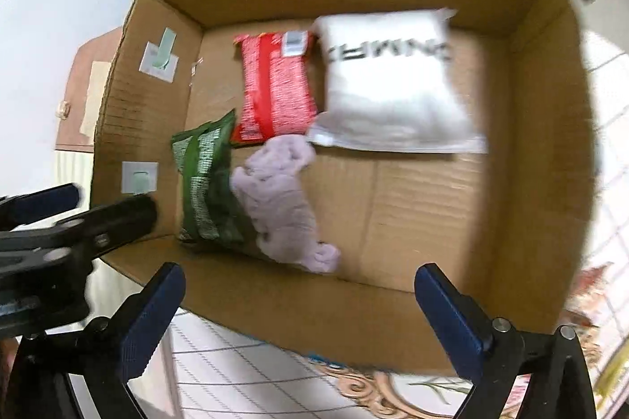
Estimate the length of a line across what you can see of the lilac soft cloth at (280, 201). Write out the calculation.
Actual span ≈ 9.8 cm
Edge pixels: (266, 142), (297, 267)
Span in the image = √((297 - 266)² + (267 - 142)²) = 129 px
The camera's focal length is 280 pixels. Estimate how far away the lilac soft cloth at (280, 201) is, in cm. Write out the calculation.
Depth = focal length × actual span / span in the image = 280 × 9.8 / 129 = 21.3 cm
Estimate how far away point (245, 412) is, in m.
0.265
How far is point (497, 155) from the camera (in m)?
0.181
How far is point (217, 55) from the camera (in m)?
0.252
